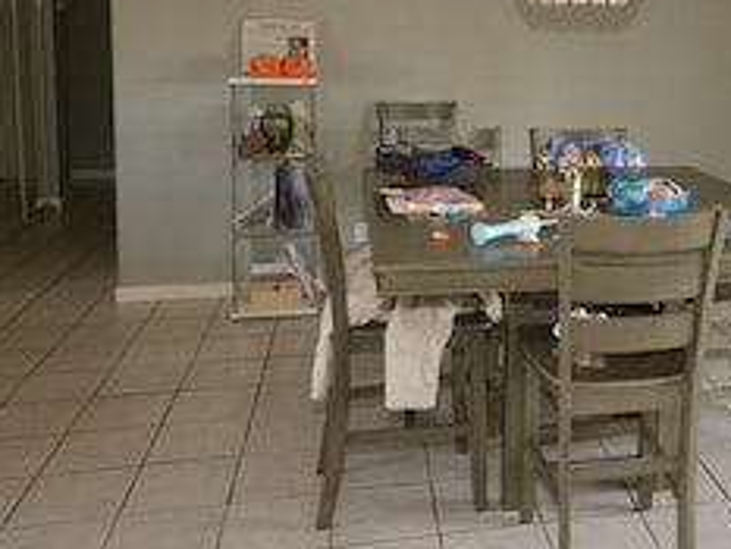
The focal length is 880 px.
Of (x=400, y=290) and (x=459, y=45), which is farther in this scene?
(x=459, y=45)

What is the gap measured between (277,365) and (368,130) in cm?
137

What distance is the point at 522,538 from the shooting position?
2.70 metres

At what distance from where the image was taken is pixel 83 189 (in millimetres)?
8137

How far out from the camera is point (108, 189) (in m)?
8.16

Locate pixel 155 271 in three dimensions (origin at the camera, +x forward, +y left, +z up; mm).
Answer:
(5065, 1015, 59)

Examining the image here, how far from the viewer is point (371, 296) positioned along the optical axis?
2.85 metres

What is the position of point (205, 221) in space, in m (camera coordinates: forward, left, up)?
(4.98, 0.77, 0.31)

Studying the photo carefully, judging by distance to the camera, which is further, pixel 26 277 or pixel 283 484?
pixel 26 277

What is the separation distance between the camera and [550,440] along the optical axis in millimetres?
3150

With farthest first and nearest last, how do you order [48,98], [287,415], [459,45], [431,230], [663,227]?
1. [48,98]
2. [459,45]
3. [287,415]
4. [431,230]
5. [663,227]

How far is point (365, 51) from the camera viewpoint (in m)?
4.70

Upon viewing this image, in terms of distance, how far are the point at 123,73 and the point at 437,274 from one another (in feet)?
9.63

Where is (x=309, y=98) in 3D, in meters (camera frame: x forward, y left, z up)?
(4.69, 0.27, 0.92)

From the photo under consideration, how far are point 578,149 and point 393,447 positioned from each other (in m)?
1.24

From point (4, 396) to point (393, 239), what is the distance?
6.48 feet

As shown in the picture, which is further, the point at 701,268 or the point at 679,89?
the point at 679,89

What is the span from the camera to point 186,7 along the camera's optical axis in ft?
15.3

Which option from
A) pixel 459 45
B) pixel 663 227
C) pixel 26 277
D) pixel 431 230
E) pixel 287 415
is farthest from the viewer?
pixel 26 277

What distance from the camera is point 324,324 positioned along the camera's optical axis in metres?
2.90

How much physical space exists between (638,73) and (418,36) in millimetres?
1266

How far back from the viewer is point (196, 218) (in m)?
4.97

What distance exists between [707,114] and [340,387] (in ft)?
10.3
